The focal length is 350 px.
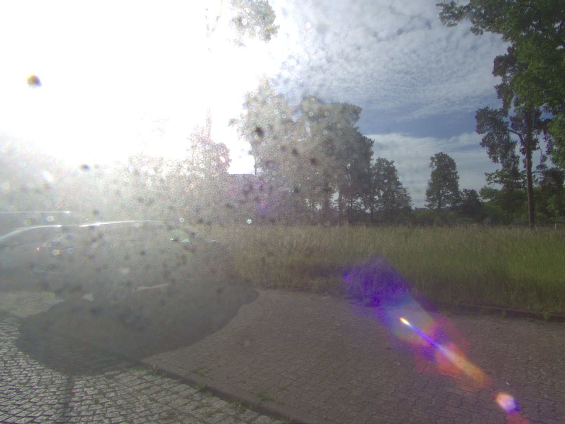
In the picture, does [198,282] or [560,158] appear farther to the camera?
[560,158]

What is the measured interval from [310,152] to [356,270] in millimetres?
44878

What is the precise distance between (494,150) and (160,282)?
43.8m

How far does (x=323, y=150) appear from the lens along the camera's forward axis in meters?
51.4

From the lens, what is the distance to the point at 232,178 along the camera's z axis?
6915 cm

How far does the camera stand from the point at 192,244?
8.14m

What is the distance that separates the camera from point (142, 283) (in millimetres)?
6940

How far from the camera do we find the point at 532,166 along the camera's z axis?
38.3 m

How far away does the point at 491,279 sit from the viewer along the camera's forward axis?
6721mm

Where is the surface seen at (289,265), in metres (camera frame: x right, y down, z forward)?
(0.18, 1.32, 8.93)

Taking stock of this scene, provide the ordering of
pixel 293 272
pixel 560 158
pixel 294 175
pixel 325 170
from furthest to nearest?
pixel 294 175, pixel 325 170, pixel 560 158, pixel 293 272

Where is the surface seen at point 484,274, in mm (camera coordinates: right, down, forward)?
(3854, 1135, 6413)

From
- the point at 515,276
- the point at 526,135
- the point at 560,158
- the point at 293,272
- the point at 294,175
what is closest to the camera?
the point at 515,276

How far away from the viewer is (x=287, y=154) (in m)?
53.9

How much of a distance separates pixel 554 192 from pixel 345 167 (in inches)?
1240

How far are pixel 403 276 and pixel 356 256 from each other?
217cm

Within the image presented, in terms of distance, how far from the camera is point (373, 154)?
1963 inches

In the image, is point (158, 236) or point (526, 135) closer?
point (158, 236)

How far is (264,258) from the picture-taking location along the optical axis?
32.0 feet

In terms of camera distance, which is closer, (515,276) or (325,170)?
(515,276)

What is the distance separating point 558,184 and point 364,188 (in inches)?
894

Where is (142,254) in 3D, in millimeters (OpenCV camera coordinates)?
(-2778, 818, 7021)

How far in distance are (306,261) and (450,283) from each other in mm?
3516
